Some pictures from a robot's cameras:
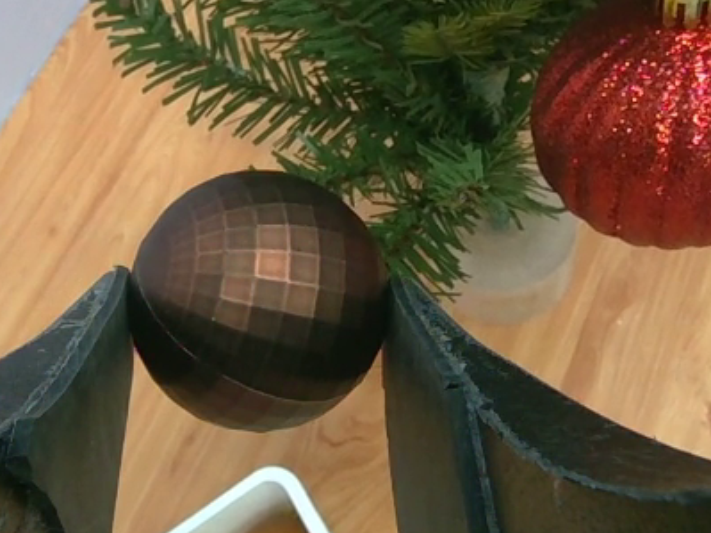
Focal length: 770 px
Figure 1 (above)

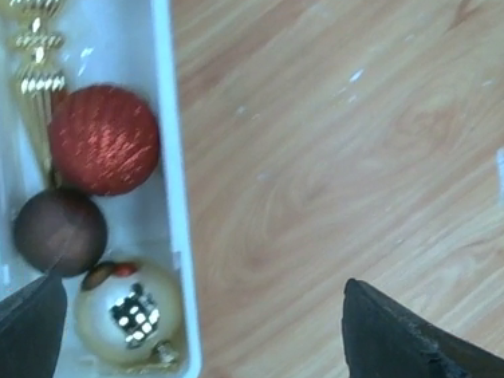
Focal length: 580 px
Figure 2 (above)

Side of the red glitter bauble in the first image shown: right.
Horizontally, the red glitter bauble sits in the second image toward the left.
